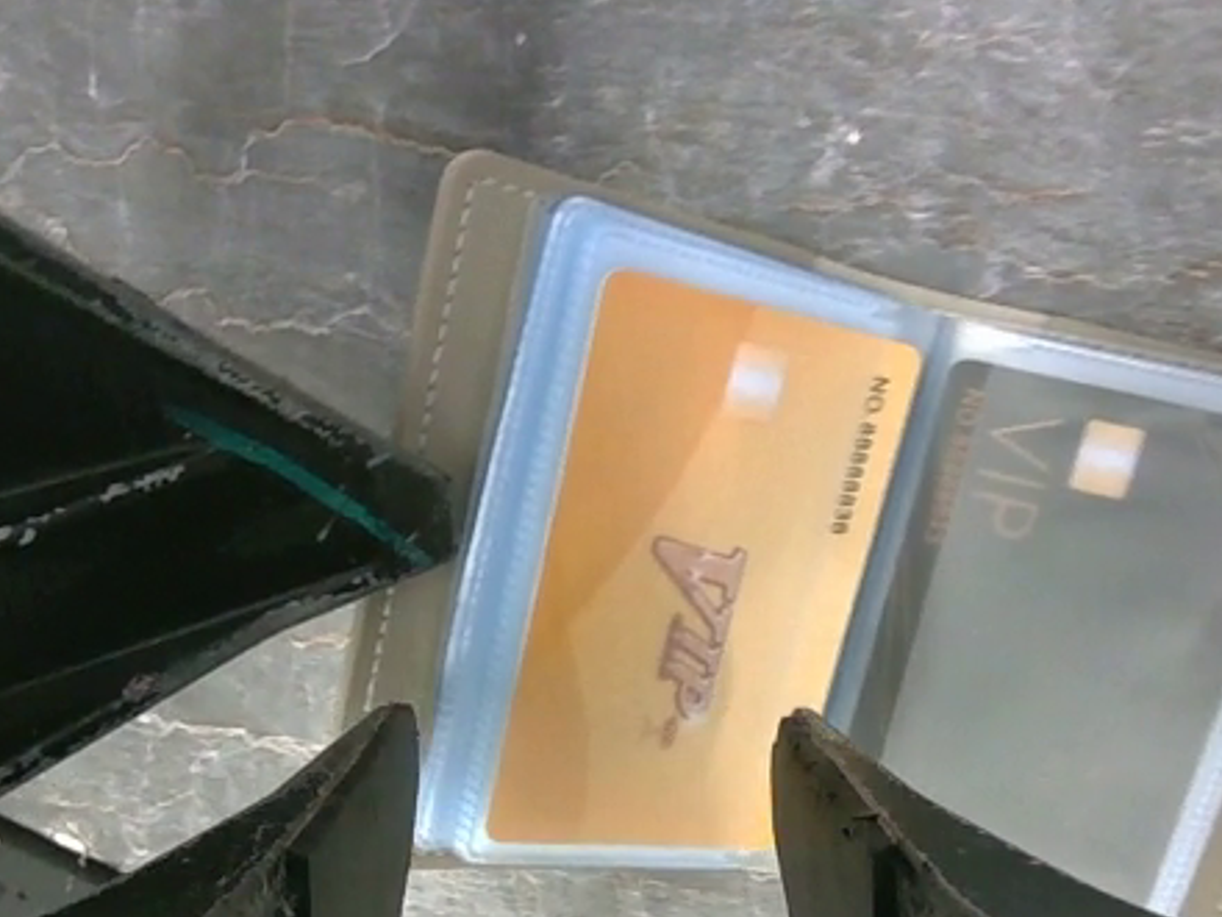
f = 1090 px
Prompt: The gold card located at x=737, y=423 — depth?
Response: Roughly 15.8 centimetres from the viewpoint.

